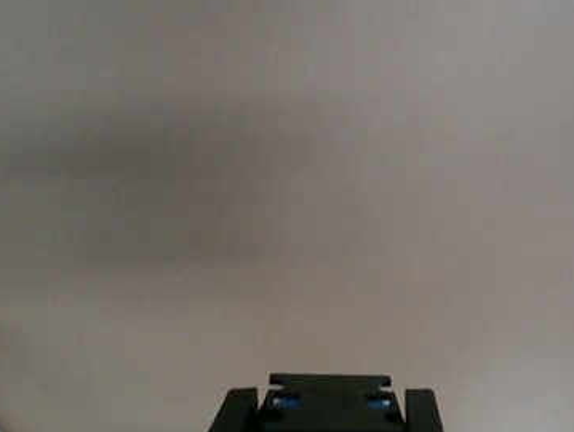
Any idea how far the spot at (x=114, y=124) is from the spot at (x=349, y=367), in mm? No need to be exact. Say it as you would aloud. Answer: two hundred forty-seven millimetres
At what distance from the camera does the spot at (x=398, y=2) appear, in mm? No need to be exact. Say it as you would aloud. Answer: three hundred thirty-nine millimetres
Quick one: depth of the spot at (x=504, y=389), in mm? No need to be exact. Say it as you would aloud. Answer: four hundred eighty-two millimetres
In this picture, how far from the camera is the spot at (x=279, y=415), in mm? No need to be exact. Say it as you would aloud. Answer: one hundred forty-nine millimetres
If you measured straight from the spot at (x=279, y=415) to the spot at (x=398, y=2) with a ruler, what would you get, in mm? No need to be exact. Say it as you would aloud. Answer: two hundred sixty-two millimetres
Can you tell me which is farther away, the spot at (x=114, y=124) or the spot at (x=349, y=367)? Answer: the spot at (x=349, y=367)
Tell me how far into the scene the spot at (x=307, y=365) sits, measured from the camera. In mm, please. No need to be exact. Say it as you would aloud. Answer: four hundred eighty-four millimetres
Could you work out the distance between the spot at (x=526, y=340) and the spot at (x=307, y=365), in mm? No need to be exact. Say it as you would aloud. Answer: one hundred sixty-nine millimetres
